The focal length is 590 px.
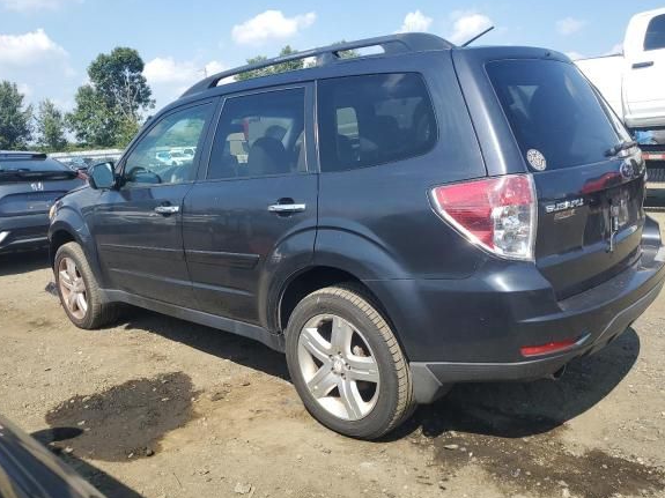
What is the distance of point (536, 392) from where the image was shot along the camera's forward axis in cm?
352

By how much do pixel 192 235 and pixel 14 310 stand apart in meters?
3.36

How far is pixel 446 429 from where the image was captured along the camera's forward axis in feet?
10.4

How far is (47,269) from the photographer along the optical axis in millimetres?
7961

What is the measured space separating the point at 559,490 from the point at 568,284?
90 cm

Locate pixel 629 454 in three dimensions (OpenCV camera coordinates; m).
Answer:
(1.43, 0.99, 2.83)

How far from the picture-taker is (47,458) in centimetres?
157

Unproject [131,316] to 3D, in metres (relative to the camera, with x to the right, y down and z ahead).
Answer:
(-1.87, 0.62, 5.55)

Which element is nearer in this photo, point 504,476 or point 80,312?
point 504,476

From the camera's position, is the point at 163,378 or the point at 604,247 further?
the point at 163,378

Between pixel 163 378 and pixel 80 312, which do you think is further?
pixel 80 312

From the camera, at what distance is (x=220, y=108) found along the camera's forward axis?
12.7 ft

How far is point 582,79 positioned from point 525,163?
3.77ft

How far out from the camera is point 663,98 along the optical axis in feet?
27.4

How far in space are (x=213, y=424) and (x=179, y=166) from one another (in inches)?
68.2

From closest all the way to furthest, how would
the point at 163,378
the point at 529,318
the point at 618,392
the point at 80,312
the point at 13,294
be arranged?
the point at 529,318 → the point at 618,392 → the point at 163,378 → the point at 80,312 → the point at 13,294

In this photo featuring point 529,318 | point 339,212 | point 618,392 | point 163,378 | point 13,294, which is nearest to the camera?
point 529,318

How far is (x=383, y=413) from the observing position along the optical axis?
114 inches

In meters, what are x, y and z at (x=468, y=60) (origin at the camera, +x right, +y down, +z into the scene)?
(0.63, -0.87, 2.74)

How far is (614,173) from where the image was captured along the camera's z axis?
9.69 feet

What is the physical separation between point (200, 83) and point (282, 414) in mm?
2410

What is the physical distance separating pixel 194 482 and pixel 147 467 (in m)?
0.31

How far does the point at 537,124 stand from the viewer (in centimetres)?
276
